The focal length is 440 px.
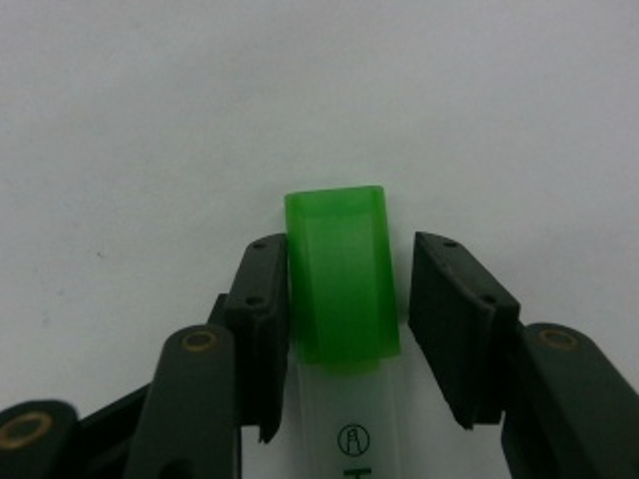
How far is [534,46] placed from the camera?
4.66 inches

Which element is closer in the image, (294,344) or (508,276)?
(294,344)

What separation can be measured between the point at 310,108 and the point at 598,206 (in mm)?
82

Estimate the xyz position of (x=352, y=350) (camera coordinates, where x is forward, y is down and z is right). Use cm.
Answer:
(8.8, 2.3, 0.7)

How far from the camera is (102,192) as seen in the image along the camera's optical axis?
0.376 feet

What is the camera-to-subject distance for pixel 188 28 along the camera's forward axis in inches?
4.62

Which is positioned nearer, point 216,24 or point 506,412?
point 506,412

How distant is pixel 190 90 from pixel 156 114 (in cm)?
1.1

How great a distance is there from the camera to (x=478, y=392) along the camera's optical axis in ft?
0.23

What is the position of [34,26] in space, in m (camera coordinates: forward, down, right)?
(0.117, -0.058, -0.078)

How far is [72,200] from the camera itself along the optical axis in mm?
114

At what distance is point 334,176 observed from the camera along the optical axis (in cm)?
11.6

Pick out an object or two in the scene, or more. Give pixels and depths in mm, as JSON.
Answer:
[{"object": "translucent green cap", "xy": [338, 278], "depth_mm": 88}, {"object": "white barrel", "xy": [346, 420], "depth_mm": 103}]

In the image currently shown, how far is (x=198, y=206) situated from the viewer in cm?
11.5

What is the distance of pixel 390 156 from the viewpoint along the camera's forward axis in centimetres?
11.6

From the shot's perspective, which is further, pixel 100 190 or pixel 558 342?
pixel 100 190

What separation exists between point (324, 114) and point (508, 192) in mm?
54

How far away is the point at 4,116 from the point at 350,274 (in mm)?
103
